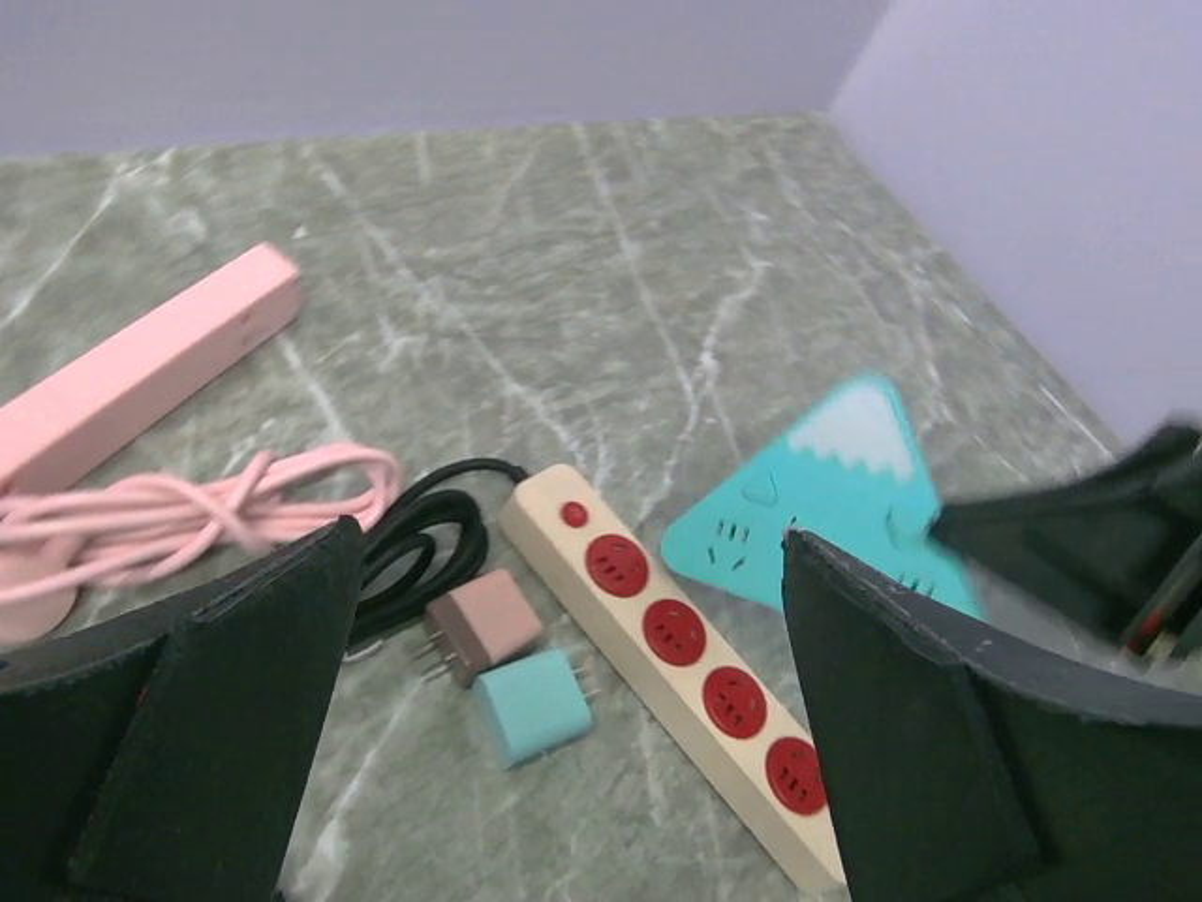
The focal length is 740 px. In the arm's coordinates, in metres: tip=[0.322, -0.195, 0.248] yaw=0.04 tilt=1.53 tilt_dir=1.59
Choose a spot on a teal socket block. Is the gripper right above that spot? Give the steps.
Teal socket block: at (536, 709)
Spot straight below the gripper: (418, 791)
Offset right in the image ≈ 0.044 m
Offset up in the image ≈ 0.033 m
Image right, in the arm's axes = (cos(yaw), sin(yaw)) = (cos(0.04), sin(0.04)) = (0.999, 0.040)
Image up, in the arm's axes = (-sin(yaw), cos(yaw)) = (-0.040, 0.999)
Move = offset right · image right + offset up · image up = 0.044 · (0.999, 0.040) + 0.033 · (-0.040, 0.999) = (0.043, 0.035) m
Target = tip + move = (0.322, -0.195) + (0.043, 0.035) = (0.365, -0.160) m
Distance to move = √(0.043² + 0.035²) = 0.055 m
Lined up (within 0.02 m)? 0.055 ≥ 0.02, so no
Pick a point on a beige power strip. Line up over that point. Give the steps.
Beige power strip: at (748, 746)
Spot straight below the gripper: (418, 791)
Offset right in the image ≈ 0.150 m
Offset up in the image ≈ 0.025 m
Image right, in the arm's axes = (cos(yaw), sin(yaw)) = (cos(0.04), sin(0.04)) = (0.999, 0.040)
Image up, in the arm's axes = (-sin(yaw), cos(yaw)) = (-0.040, 0.999)
Move = offset right · image right + offset up · image up = 0.150 · (0.999, 0.040) + 0.025 · (-0.040, 0.999) = (0.149, 0.031) m
Target = tip + move = (0.322, -0.195) + (0.149, 0.031) = (0.471, -0.164) m
Distance to move = √(0.149² + 0.031²) = 0.152 m
Lined up before moving (within 0.02 m)? 0.152 ≥ 0.02, so no
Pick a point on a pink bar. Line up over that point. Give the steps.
Pink bar: at (81, 414)
Spot straight below the gripper: (418, 791)
Offset right in the image ≈ -0.177 m
Offset up in the image ≈ 0.132 m
Image right, in the arm's axes = (cos(yaw), sin(yaw)) = (cos(0.04), sin(0.04)) = (0.999, 0.040)
Image up, in the arm's axes = (-sin(yaw), cos(yaw)) = (-0.040, 0.999)
Move = offset right · image right + offset up · image up = -0.177 · (0.999, 0.040) + 0.132 · (-0.040, 0.999) = (-0.182, 0.125) m
Target = tip + move = (0.322, -0.195) + (-0.182, 0.125) = (0.140, -0.070) m
Distance to move = √((-0.182)² + 0.125²) = 0.221 m
Lined up before moving (within 0.02 m)? 0.221 ≥ 0.02, so no
